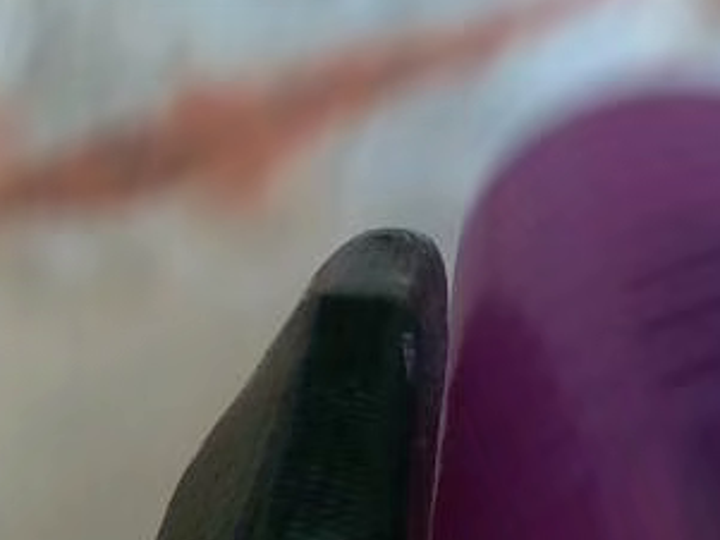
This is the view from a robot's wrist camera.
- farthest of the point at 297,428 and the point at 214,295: The point at 214,295.
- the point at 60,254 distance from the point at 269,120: 4.2 centimeters.
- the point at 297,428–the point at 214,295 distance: 10.3 centimeters.
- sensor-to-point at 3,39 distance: 18.9 centimeters.
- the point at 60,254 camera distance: 17.3 centimeters.
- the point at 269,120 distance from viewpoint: 17.5 centimeters.
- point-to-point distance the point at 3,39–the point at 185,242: 5.8 centimeters.
